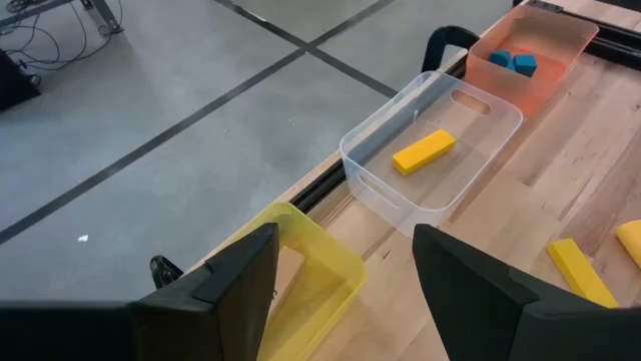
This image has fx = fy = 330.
Project the fingertip-to-yellow block located at (584, 281) vector onto the approach axis: how long is it, in centimeters?
Answer:
18 centimeters in the pointing direction.
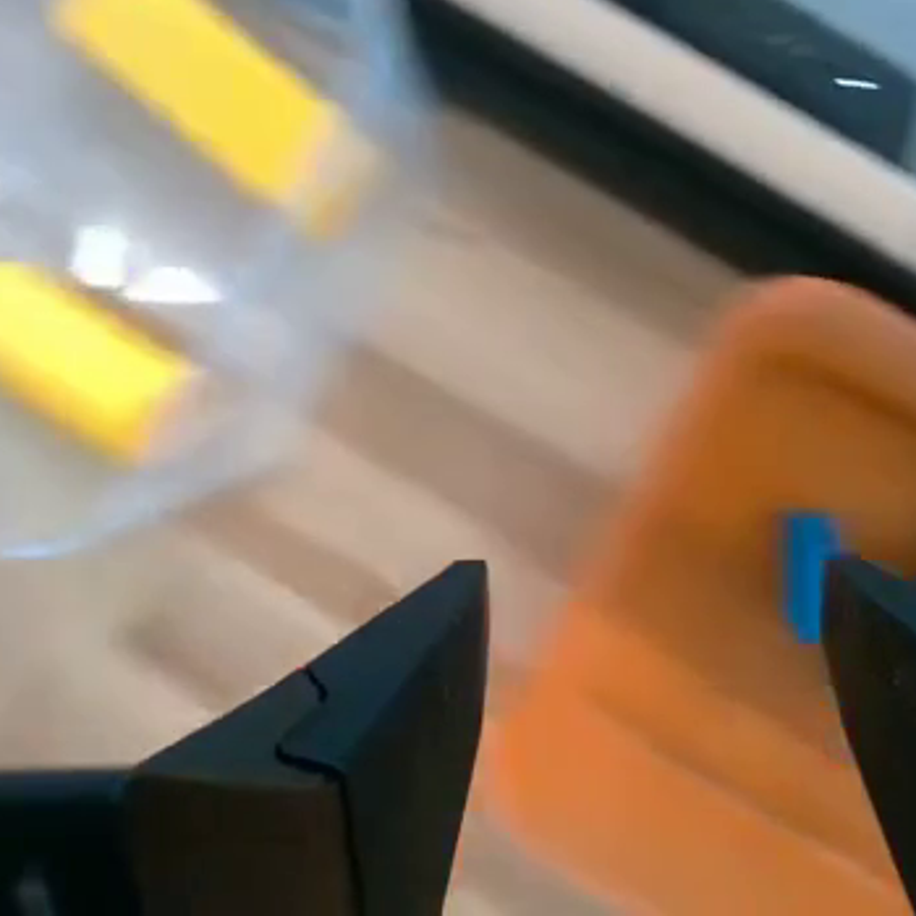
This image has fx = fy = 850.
Project the fingertip-to-orange tub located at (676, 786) vector onto the approach axis: how long is it, in centimeters?
Answer:
9 centimeters in the pointing direction.
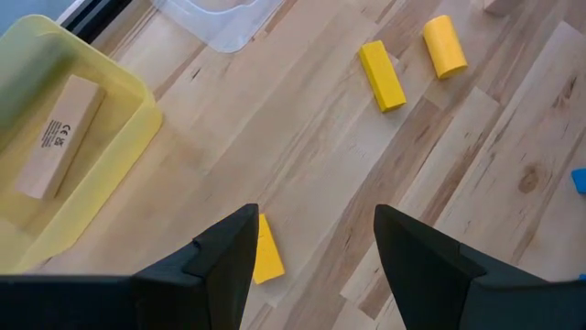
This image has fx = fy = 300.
Project the fingertip-to-small yellow block located at (269, 269) vector onto the approach axis: how long is it, in centimeters?
Answer:
13 centimeters in the pointing direction.
